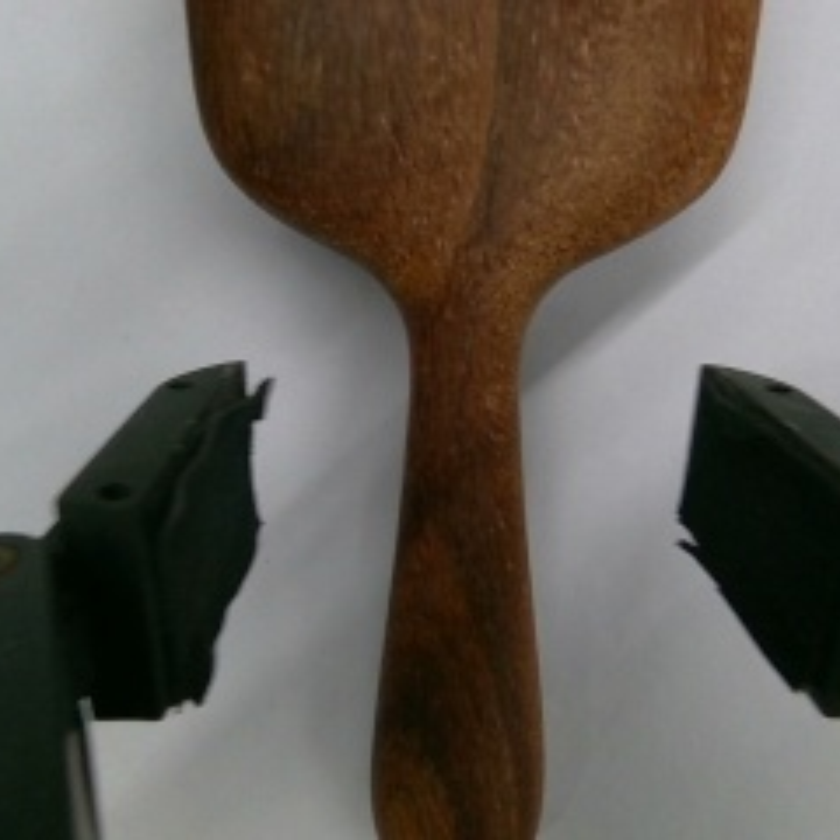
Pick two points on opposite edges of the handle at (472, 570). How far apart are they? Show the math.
Real span ≈ 2.1 cm
Edge pixels: (397, 570), (526, 570)
Span in the image = 526 − 397 = 129 px
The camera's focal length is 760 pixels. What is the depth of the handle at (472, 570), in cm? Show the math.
Distance = focal length × real span ÷ span in the image = 760 × 2.1 ÷ 129 = 12.4 cm
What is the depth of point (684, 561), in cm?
14.7
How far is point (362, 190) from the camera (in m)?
0.109
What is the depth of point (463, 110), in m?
0.104
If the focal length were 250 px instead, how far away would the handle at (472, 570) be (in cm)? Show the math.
Distance = focal length × real span ÷ span in the image = 250 × 2.1 ÷ 129 = 4.1 cm
